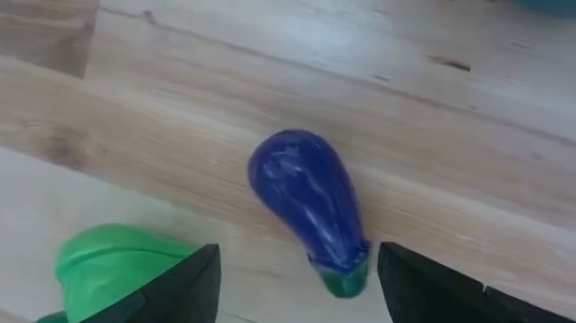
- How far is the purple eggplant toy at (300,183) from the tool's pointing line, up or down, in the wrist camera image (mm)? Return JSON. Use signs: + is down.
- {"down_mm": -15}
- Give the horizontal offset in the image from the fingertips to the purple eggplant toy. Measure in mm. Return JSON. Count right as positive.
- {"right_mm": 2}
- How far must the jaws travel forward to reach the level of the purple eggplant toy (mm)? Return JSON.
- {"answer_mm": 26}
